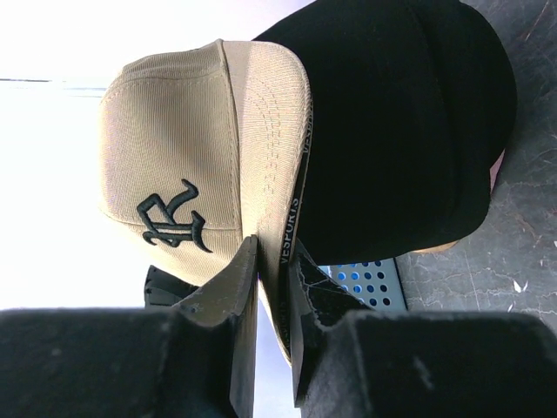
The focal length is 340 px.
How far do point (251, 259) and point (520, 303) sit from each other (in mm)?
204

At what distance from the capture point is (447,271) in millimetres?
299

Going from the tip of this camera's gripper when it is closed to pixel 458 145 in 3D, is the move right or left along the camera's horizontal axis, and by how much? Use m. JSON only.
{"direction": "right", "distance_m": 0.098}

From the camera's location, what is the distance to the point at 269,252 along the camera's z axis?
134 mm

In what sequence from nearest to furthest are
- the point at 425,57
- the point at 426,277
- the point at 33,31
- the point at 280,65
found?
the point at 280,65 < the point at 425,57 < the point at 426,277 < the point at 33,31

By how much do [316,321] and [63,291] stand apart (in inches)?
35.59

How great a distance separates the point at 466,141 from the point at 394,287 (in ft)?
0.773

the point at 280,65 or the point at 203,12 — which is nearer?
the point at 280,65

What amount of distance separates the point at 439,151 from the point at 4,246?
36.98 inches

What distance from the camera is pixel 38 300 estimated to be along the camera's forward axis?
0.781m

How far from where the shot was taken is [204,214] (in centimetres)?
17.9

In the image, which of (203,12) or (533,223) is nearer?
(533,223)

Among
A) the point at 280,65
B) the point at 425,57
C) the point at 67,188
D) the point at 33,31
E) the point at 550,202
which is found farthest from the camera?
the point at 67,188

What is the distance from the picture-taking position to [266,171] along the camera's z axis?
0.478ft

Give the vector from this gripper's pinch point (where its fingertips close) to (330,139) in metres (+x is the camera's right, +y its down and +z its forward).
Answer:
(0.030, -0.055, 0.037)

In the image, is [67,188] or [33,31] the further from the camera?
[67,188]

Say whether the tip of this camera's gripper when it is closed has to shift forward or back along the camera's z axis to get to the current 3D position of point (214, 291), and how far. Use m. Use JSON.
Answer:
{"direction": "back", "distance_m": 0.062}

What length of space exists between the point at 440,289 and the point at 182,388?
320mm

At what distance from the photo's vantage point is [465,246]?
275 millimetres

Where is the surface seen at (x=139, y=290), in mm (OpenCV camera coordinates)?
(-336, 195, 820)

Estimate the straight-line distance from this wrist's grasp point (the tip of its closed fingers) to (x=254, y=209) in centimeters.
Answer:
2.1

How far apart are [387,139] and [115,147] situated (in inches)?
5.75

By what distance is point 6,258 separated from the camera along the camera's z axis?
776 millimetres

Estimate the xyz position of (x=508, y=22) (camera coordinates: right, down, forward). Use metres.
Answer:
(0.155, -0.127, 0.227)

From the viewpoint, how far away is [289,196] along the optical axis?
12.6 centimetres

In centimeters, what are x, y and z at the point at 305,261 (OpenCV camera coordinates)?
(0.9, 1.7, 11.1)

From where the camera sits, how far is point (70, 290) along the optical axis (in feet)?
2.596
